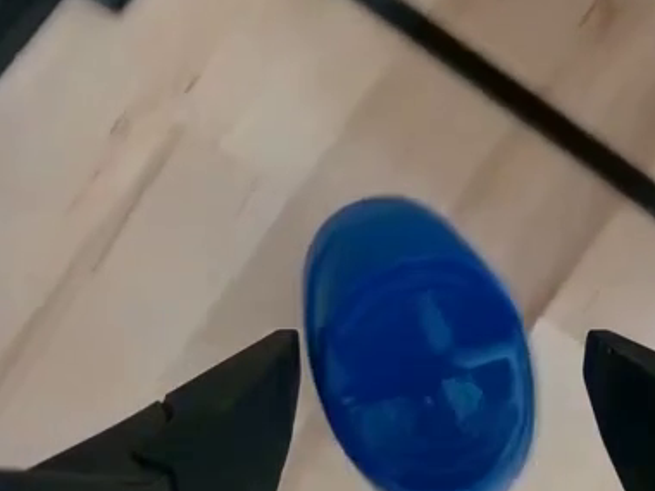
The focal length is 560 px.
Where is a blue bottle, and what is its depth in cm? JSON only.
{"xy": [417, 352], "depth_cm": 9.3}
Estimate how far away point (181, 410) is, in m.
0.071
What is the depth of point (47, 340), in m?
0.181
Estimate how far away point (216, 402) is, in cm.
7.3
